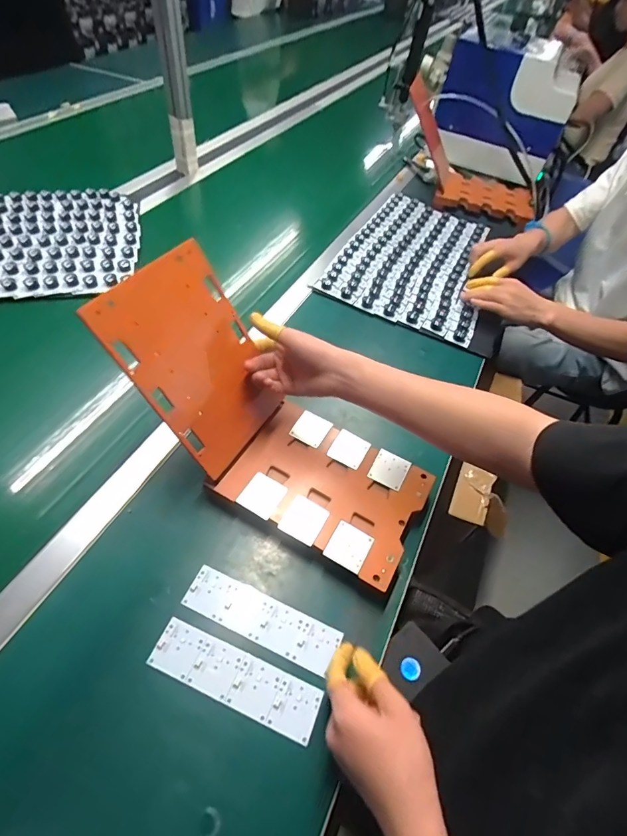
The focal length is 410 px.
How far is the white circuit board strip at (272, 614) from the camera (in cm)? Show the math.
Edges: (191, 583), (332, 655)
Actual span ≈ 17.6 cm
Span in pixels = sqrt((332 - 191)^2 + (655 - 583)^2) = 158 px
Depth = focal length * actual span / span in pixels = 410 * 17.6 / 158 = 45.7 cm
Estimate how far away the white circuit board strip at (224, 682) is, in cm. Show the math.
Edges: (158, 639), (315, 721)
Actual span ≈ 18.1 cm
Span in pixels = sqrt((315 - 158)^2 + (721 - 639)^2) = 177 px
Depth = focal length * actual span / span in pixels = 410 * 18.1 / 177 = 41.9 cm
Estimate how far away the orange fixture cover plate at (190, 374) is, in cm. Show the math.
Edges: (127, 277), (254, 437)
Actual span ≈ 23.7 cm
Span in pixels = sqrt((254 - 127)^2 + (437 - 277)^2) = 204 px
Depth = focal length * actual span / span in pixels = 410 * 23.7 / 204 = 47.6 cm
